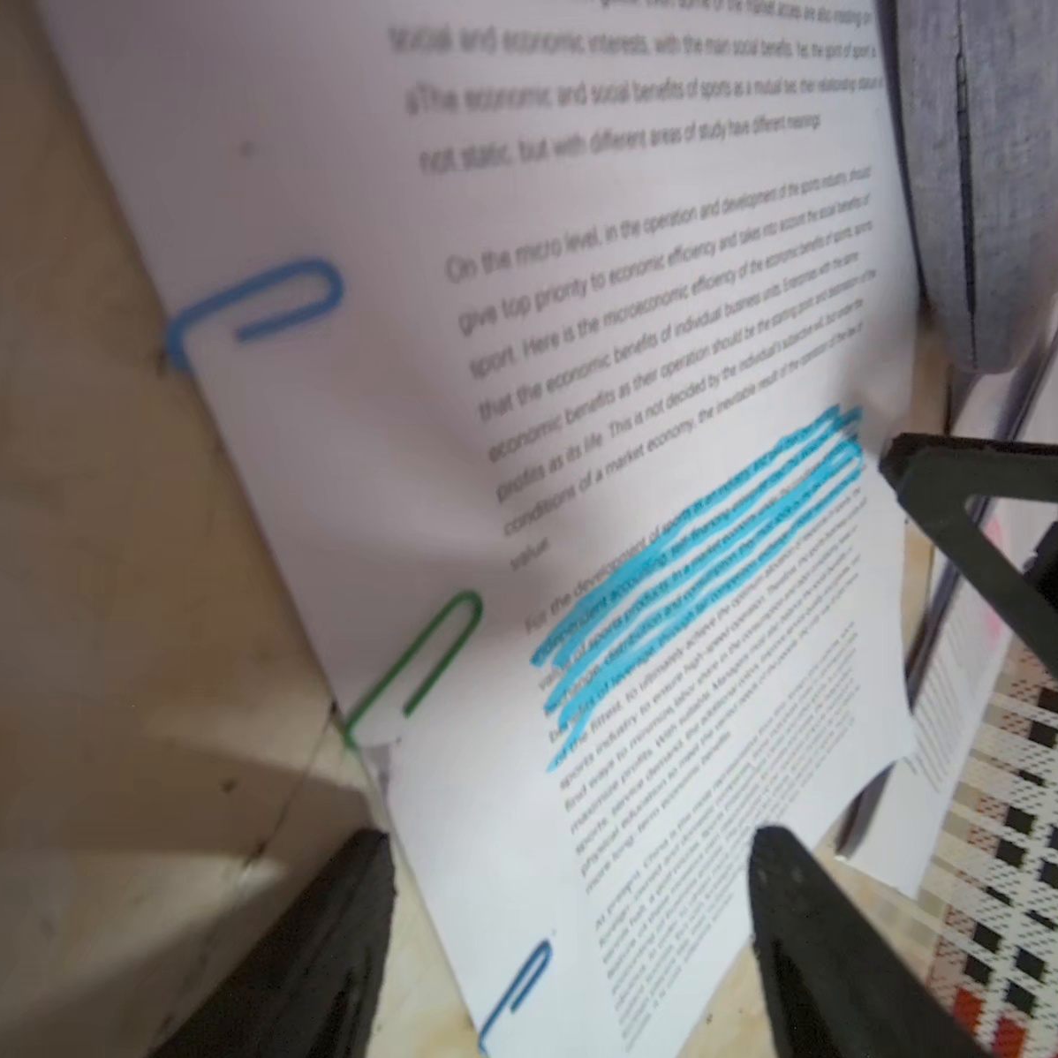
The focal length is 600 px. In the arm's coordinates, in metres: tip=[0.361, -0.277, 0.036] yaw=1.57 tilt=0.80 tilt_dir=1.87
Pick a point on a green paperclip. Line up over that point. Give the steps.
Green paperclip: pixel (465, 598)
Where the gripper would land: (479, 788)
Offset right in the picture ≈ -0.002 m
Offset up in the picture ≈ 0.036 m
Picture right, in the arm's axes = (cos(yaw), sin(yaw)) = (cos(1.57), sin(1.57)) = (0.001, 1.000)
Picture up, in the arm's axes = (-sin(yaw), cos(yaw)) = (-1.000, 0.001)
Move = offset right · picture right + offset up · picture up = -0.002 · (0.001, 1.000) + 0.036 · (-1.000, 0.001) = (-0.036, -0.002) m
Target = tip + move = (0.361, -0.277) + (-0.036, -0.002) = (0.325, -0.279) m
Length of the move = √((-0.036)² + (-0.002)²) = 0.036 m
Lined up before the move (within 0.02 m)? 0.036 ≥ 0.02, so no
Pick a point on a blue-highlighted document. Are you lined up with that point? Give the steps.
Blue-highlighted document: pixel (525, 245)
Where the gripper would land: (479, 788)
Offset right in the picture ≈ 0.010 m
Offset up in the picture ≈ 0.089 m
Picture right, in the arm's axes = (cos(yaw), sin(yaw)) = (cos(1.57), sin(1.57)) = (0.001, 1.000)
Picture up, in the arm's axes = (-sin(yaw), cos(yaw)) = (-1.000, 0.001)
Move = offset right · picture right + offset up · picture up = 0.010 · (0.001, 1.000) + 0.089 · (-1.000, 0.001) = (-0.089, 0.010) m
Target = tip + move = (0.361, -0.277) + (-0.089, 0.010) = (0.272, -0.267) m
Length of the move = √((-0.089)² + 0.010²) = 0.090 m
Lined up (within 0.02 m)? 0.090 ≥ 0.02, so no
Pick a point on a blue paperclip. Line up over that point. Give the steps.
Blue paperclip: pixel (306, 267)
Where the gripper would land: (479, 788)
Offset right in the picture ≈ -0.023 m
Offset up in the picture ≈ 0.083 m
Picture right, in the arm's axes = (cos(yaw), sin(yaw)) = (cos(1.57), sin(1.57)) = (0.001, 1.000)
Picture up, in the arm's axes = (-sin(yaw), cos(yaw)) = (-1.000, 0.001)
Move = offset right · picture right + offset up · picture up = -0.023 · (0.001, 1.000) + 0.083 · (-1.000, 0.001) = (-0.083, -0.023) m
Target = tip + move = (0.361, -0.277) + (-0.083, -0.023) = (0.278, -0.300) m
Length of the move = √((-0.083)² + (-0.023)²) = 0.086 m
Lined up before the move (within 0.02 m)? 0.086 ≥ 0.02, so no
